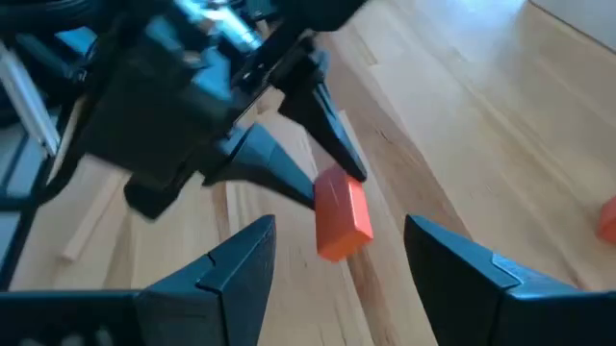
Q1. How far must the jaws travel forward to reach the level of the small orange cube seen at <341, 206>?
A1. 4.2 centimetres

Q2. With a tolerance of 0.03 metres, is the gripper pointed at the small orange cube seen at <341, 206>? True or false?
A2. True

